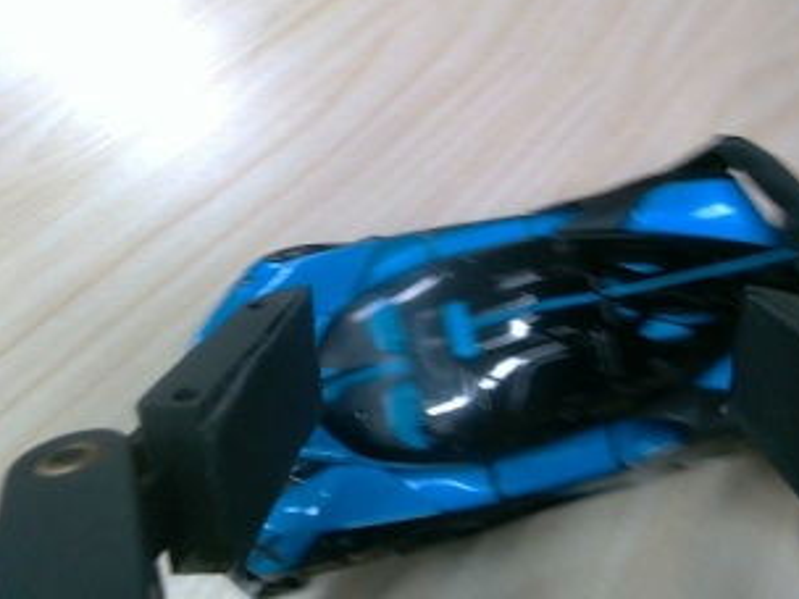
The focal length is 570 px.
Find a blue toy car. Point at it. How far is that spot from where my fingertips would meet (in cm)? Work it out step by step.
Where the fingertips would meet: at (516, 321), depth ≈ 11.4 cm
Blue toy car: at (524, 332), depth ≈ 11.1 cm
Forward = object depth − fingertip depth = 11.1 − 11.4 = -0.3 cm
Right of the fingertips ≈ 0.1 cm
Down from the fingertips ≈ 0.2 cm
Total distance = √(forward² + right² + down²) = √((-0.3)² + 0.1² + 0.2²) = 0.4 cm
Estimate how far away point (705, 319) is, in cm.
12.0
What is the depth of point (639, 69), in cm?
19.7
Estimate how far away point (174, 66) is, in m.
0.189
